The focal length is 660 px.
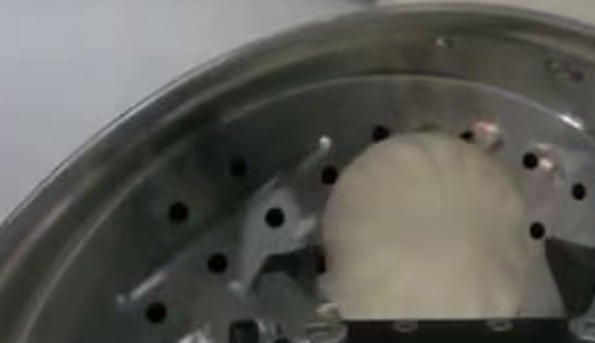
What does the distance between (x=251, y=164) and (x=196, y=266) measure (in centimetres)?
4.0

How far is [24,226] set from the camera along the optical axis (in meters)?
0.17

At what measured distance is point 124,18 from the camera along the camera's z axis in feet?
1.29

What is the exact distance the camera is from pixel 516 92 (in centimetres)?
25.5

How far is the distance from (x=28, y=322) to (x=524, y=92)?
192 millimetres

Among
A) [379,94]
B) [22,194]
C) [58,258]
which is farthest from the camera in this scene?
[22,194]

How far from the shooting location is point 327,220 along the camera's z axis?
0.834 feet

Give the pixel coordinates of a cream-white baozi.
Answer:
(422,218)

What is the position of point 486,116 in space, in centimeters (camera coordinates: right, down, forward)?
(7.7, -2.2, 26.0)

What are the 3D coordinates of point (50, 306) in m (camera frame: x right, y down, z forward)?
(-0.078, 0.042, 0.232)

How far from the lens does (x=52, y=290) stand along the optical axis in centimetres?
23.1

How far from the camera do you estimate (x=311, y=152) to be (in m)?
0.25

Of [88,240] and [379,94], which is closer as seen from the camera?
[88,240]

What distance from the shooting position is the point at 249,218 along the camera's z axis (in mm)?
244

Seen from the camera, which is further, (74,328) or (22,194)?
(22,194)

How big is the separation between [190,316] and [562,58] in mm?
161

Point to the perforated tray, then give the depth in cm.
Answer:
[164, 326], 23.9 cm

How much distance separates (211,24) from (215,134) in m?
0.17

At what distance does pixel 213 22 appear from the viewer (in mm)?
397
